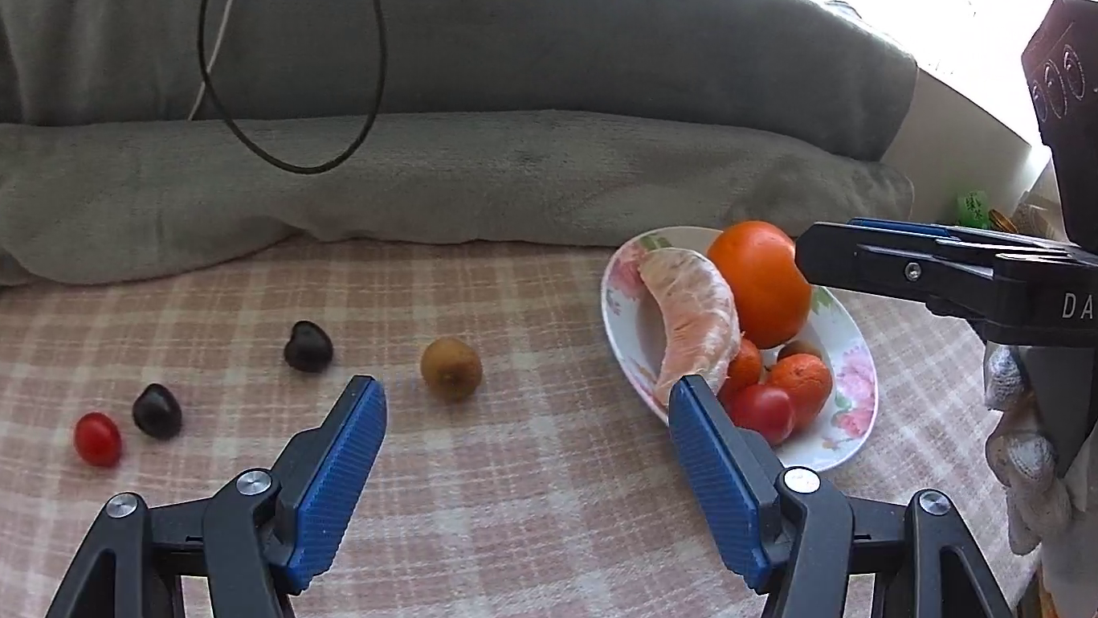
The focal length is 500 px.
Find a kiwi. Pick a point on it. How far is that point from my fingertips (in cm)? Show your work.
Where the fingertips would meet: pixel (527, 382), depth ≈ 13.1 cm
Kiwi: pixel (451, 368), depth ≈ 21.0 cm
Forward = object depth - fingertip depth = 21.0 - 13.1 = 7.9 cm
Right of the fingertips ≈ -3.3 cm
Down from the fingertips ≈ 1.5 cm
Distance = sqrt(forward^2 + right^2 + down^2) = sqrt(7.9^2 + (-3.3)^2 + 1.5^2) = 8.7 cm
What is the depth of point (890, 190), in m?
0.411
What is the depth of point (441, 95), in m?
0.290
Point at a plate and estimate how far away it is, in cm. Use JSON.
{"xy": [622, 314], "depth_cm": 24.9}
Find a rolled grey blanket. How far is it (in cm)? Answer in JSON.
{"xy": [418, 186], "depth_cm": 26.8}
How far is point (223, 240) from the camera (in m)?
0.246
